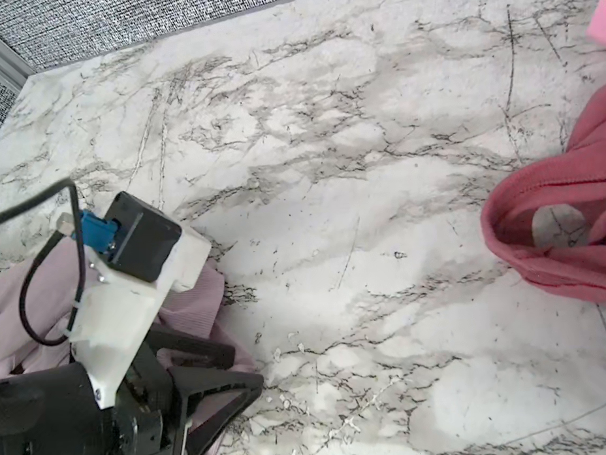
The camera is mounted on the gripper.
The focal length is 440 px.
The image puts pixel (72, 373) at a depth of 21.8cm.
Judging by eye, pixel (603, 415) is 21.2cm from the camera.
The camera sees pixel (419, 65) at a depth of 36.6cm.
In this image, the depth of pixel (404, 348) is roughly 26.9cm.
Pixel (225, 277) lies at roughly 35.6cm from the camera.
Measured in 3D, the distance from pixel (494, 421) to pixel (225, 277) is 21.6cm.
